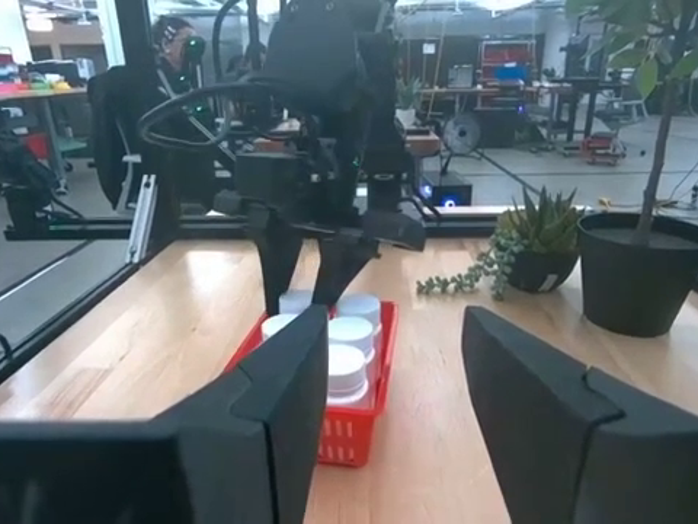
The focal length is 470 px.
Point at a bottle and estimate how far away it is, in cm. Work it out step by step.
Location: (346, 387)
Endpoints: (349, 347), (349, 406)
Size in the image = 406 − 347 = 59 px
Actual size ≈ 3.8 cm
Depth = focal length × actual size ÷ size in the image = 470 × 3.8 ÷ 59 = 30.3 cm
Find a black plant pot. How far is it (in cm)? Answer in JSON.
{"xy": [637, 277], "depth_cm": 43.9}
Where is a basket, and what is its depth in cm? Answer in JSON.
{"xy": [346, 430], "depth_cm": 28.3}
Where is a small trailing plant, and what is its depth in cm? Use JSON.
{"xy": [537, 226], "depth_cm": 53.4}
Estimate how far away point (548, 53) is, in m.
4.068
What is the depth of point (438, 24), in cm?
386.0
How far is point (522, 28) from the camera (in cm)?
397.4
